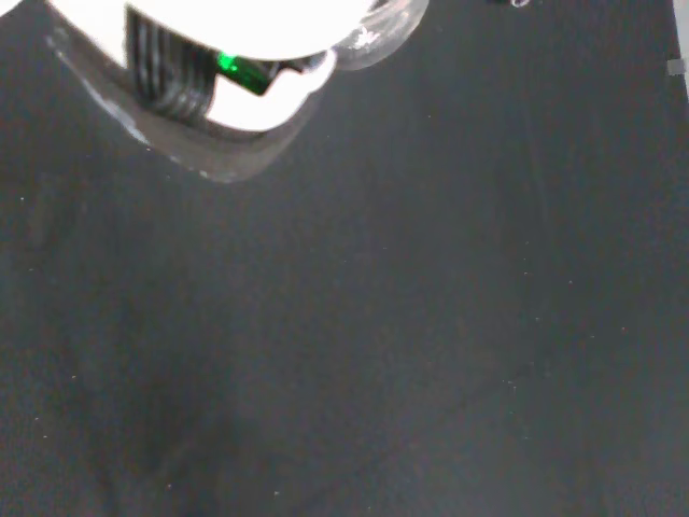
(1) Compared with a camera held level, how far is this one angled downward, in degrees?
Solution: Roughly 51°
